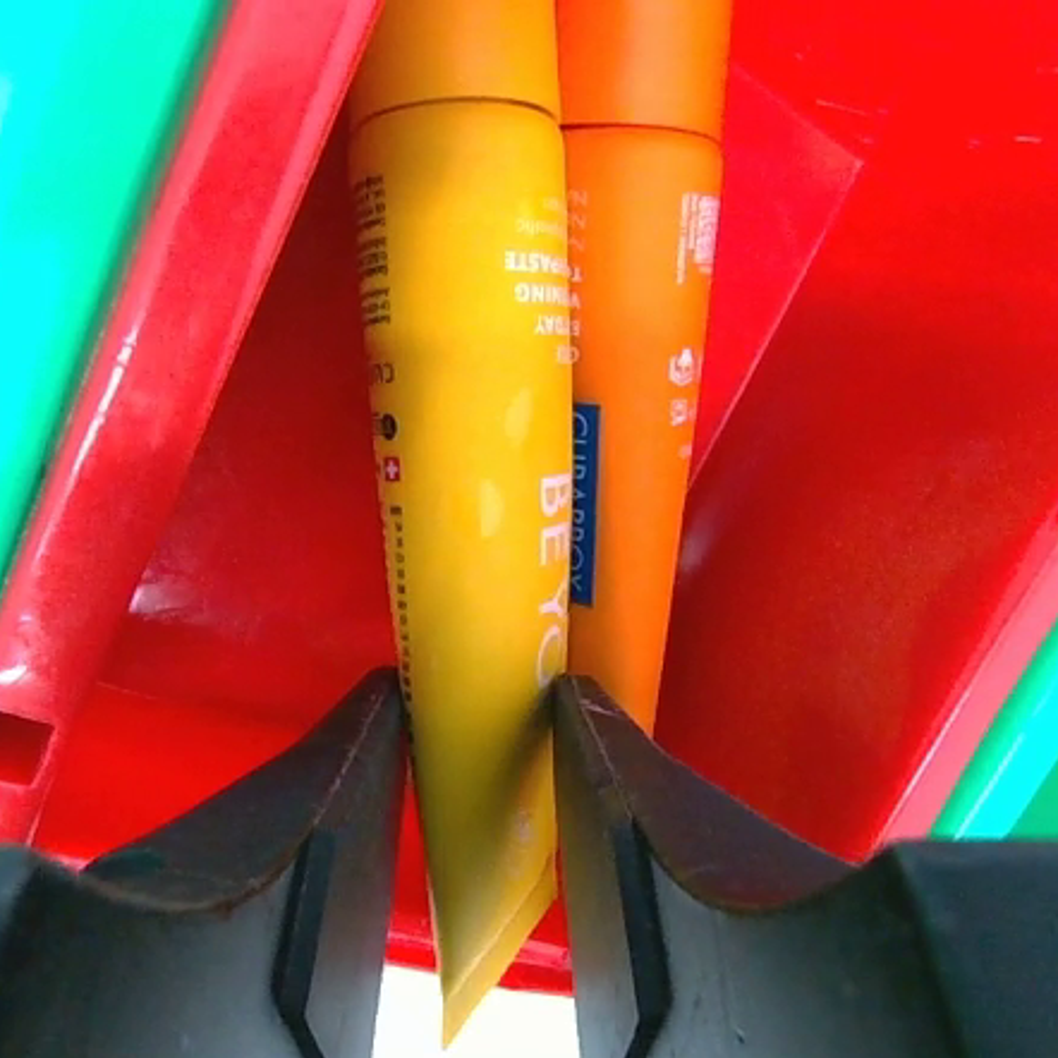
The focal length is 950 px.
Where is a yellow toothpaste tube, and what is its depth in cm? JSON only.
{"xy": [455, 94], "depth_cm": 10.7}
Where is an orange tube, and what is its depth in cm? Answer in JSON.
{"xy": [640, 61], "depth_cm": 12.5}
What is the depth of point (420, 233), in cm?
11.2
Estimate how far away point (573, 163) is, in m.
0.130
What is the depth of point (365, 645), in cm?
17.6
